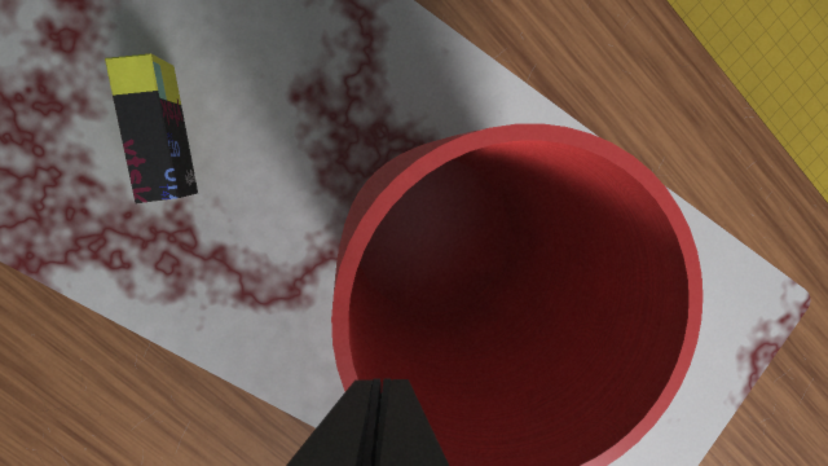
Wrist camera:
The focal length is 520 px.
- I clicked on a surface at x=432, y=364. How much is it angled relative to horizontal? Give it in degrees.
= 88
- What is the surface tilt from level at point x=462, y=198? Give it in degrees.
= 0
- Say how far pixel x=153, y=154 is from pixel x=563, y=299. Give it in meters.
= 0.213
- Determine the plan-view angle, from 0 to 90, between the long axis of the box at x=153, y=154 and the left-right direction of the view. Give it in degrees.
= 83
